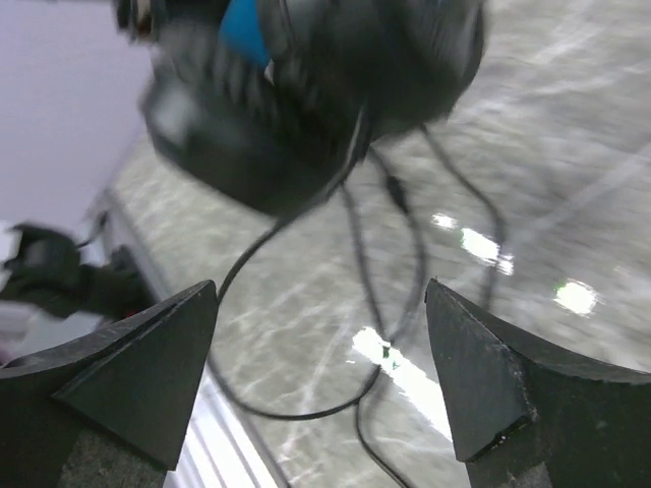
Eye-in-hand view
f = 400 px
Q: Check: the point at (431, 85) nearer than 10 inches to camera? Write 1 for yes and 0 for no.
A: 1
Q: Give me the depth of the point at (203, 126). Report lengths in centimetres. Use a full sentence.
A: The camera is separated from the point at (203, 126) by 14.6 centimetres.
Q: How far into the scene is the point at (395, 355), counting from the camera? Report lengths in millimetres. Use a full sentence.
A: Relative to the camera, the point at (395, 355) sits at a depth of 284 millimetres.
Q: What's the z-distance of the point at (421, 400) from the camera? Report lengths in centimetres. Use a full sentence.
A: The point at (421, 400) is at a depth of 26.2 centimetres.
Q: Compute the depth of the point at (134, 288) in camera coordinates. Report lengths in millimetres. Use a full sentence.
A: In this image, the depth of the point at (134, 288) is roughly 514 millimetres.
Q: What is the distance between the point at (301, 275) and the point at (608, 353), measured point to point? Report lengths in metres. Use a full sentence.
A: Taking depth into account, the point at (301, 275) and the point at (608, 353) are 0.235 metres apart.
